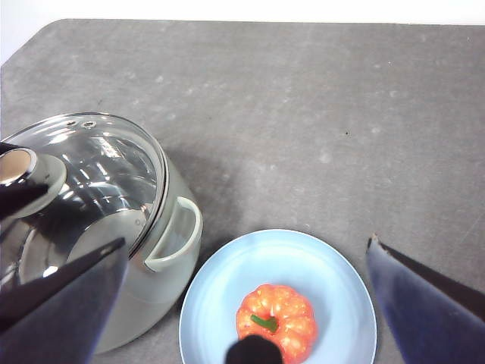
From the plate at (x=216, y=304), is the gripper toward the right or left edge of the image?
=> right
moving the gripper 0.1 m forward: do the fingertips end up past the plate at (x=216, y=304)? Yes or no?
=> No
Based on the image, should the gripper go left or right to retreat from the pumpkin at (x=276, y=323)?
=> left
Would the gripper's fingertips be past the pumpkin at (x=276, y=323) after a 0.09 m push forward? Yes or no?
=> No
